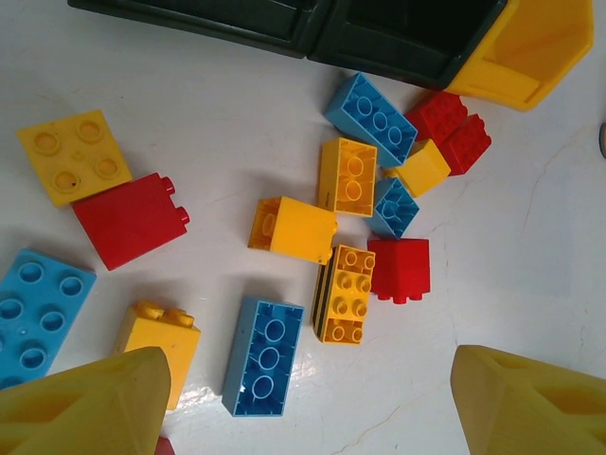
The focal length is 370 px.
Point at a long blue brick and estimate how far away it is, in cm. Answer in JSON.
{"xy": [265, 355], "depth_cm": 21.7}
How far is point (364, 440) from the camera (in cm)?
27.6
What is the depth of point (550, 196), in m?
0.416
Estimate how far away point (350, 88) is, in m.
0.241
